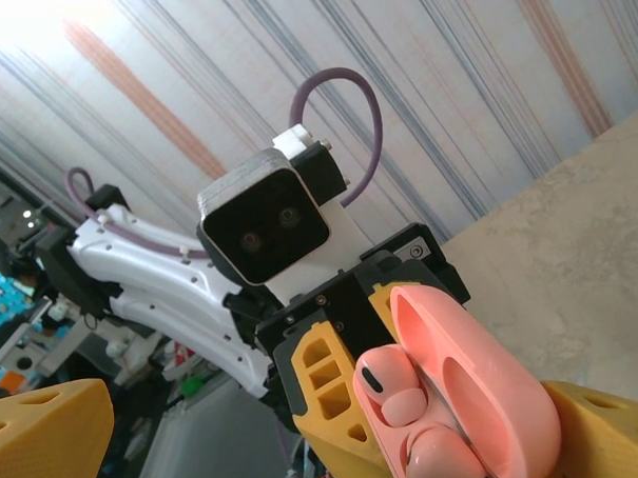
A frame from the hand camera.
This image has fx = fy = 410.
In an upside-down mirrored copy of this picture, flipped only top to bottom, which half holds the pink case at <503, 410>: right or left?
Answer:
Right.
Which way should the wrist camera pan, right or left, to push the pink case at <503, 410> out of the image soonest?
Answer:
Left.
